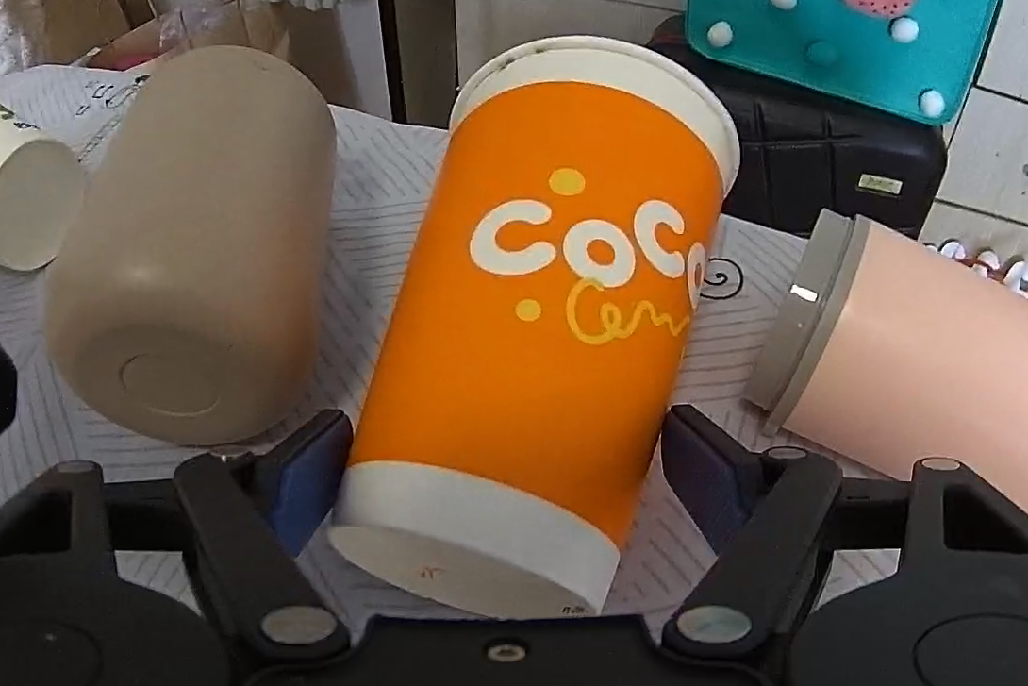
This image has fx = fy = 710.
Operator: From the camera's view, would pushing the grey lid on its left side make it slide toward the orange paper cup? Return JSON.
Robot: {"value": "no"}
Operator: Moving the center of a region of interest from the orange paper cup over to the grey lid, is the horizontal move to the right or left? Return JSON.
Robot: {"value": "right"}
